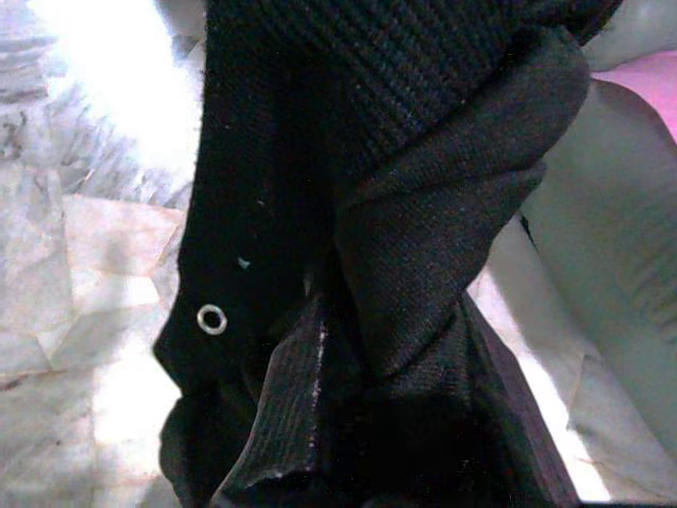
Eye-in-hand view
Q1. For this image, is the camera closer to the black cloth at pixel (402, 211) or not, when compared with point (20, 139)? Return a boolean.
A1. True

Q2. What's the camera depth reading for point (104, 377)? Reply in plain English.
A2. It's about 32.4 inches away.

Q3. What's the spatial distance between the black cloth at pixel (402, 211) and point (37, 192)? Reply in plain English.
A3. That's roughly 52.0 inches.

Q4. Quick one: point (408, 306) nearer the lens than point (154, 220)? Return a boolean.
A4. True

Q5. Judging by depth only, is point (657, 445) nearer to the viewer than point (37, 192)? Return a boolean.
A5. True

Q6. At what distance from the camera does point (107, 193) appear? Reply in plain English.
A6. Point (107, 193) sits about 43.3 inches away.

